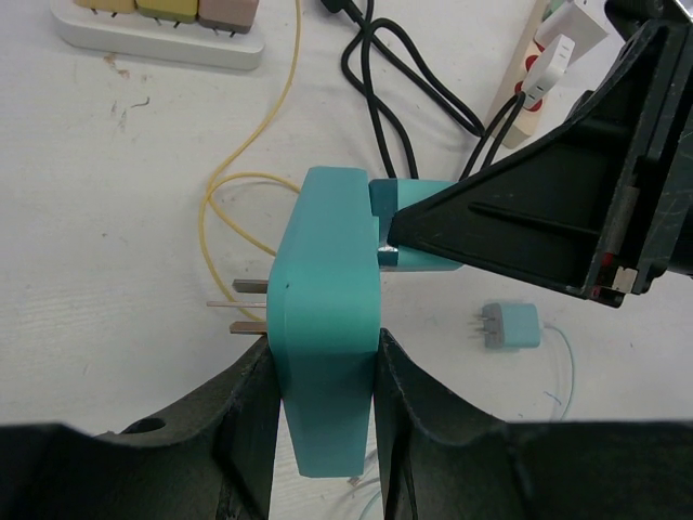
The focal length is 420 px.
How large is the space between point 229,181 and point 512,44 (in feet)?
1.302

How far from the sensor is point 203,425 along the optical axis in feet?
0.225

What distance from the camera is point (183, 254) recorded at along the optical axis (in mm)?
313

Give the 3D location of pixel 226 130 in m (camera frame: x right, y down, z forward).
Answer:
(-0.105, -0.110, 0.348)

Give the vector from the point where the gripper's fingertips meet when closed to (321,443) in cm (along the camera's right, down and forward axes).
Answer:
(-0.4, 4.4, 1.1)

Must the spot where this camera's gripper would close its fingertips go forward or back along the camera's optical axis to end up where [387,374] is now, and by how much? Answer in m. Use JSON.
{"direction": "back", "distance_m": 0.046}

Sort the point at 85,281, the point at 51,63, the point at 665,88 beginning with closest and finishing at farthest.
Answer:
the point at 665,88, the point at 85,281, the point at 51,63

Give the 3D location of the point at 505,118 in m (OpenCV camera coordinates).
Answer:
(0.158, -0.151, 0.437)

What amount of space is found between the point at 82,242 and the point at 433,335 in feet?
0.933

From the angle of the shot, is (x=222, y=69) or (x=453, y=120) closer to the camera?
(x=222, y=69)

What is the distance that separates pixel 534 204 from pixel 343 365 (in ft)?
0.331

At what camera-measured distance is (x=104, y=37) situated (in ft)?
1.009

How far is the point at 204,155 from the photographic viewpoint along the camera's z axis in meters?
0.336

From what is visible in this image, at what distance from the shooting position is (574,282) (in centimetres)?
15.9

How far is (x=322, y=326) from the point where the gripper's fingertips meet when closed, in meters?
0.035

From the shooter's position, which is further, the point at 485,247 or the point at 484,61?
the point at 484,61

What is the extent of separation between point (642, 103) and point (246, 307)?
0.259 metres

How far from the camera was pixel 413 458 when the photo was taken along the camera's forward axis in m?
0.067

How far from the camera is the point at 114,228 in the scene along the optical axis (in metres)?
0.299

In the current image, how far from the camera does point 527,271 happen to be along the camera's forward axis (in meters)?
0.167

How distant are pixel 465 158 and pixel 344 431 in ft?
1.162

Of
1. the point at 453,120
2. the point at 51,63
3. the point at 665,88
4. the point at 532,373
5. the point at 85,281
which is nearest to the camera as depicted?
the point at 665,88

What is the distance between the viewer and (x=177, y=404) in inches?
3.32

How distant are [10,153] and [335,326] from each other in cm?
30.1

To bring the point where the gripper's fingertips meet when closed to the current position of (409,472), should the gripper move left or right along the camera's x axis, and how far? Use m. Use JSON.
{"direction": "right", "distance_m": 0.018}

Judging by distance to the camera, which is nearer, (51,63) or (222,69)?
(51,63)

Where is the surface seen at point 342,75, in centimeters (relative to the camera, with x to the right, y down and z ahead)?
(-1.0, -18.2, 40.6)
